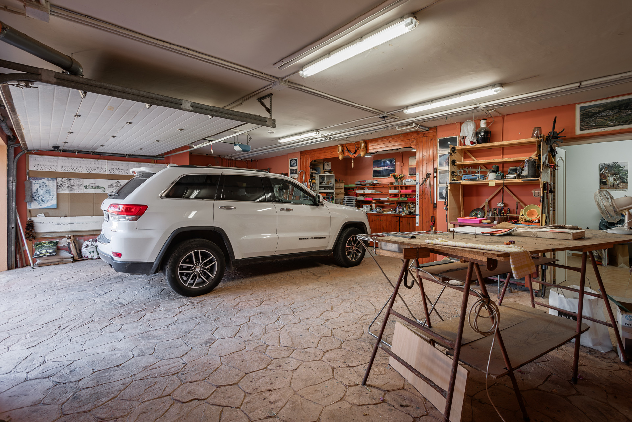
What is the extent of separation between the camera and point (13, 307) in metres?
3.43

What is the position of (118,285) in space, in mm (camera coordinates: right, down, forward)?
(-3135, 1177, 4301)

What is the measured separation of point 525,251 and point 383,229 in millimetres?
7691

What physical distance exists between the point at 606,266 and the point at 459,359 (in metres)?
5.97

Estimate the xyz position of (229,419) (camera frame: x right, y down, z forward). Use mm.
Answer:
(-526, 1265, 1645)

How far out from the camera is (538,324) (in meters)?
2.15

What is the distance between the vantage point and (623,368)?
2.23 metres

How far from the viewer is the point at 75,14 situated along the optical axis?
251 cm

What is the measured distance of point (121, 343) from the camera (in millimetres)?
2559

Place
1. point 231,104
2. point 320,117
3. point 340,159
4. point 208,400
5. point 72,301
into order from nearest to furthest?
point 208,400 < point 72,301 < point 231,104 < point 320,117 < point 340,159

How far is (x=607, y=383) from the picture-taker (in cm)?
204

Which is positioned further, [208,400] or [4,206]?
[4,206]

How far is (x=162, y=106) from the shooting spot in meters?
3.70

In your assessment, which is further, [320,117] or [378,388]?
[320,117]

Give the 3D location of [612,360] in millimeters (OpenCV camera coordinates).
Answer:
(2570, 1296, 2354)

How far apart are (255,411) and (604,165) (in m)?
6.92

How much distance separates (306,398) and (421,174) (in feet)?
19.6

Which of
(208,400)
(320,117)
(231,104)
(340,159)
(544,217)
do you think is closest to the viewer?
(208,400)

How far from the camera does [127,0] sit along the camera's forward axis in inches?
93.1

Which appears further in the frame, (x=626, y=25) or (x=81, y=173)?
(x=81, y=173)

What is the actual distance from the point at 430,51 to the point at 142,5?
3.05 m

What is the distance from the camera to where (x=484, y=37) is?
296cm

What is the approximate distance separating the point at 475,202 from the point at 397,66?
12.3ft
